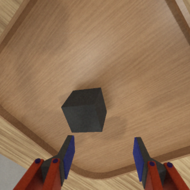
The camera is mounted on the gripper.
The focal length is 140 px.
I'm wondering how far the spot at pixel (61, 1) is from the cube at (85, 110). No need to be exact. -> 12 cm.
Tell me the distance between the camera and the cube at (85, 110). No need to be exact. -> 17 cm.
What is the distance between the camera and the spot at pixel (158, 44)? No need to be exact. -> 16 cm.
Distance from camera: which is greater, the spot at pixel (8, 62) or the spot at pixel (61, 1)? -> The spot at pixel (8, 62).
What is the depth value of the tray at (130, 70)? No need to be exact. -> 18 cm.
